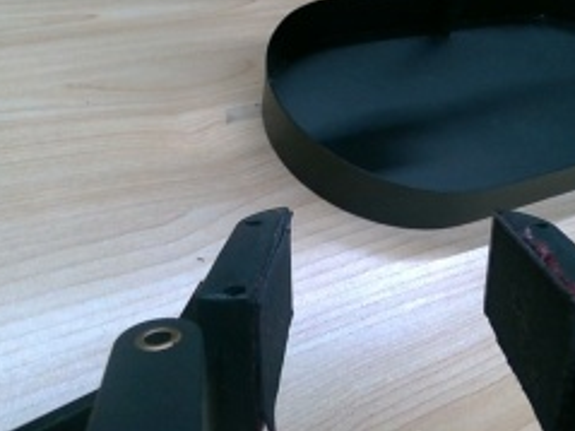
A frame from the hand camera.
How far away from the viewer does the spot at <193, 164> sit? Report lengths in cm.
roughly 25.6 centimeters
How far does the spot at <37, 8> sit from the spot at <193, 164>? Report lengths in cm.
roughly 14.5 centimeters
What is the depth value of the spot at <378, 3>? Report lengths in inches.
roughly 12.5 inches
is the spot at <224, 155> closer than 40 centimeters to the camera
yes
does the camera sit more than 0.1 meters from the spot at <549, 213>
yes
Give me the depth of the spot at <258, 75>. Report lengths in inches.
roughly 11.8 inches
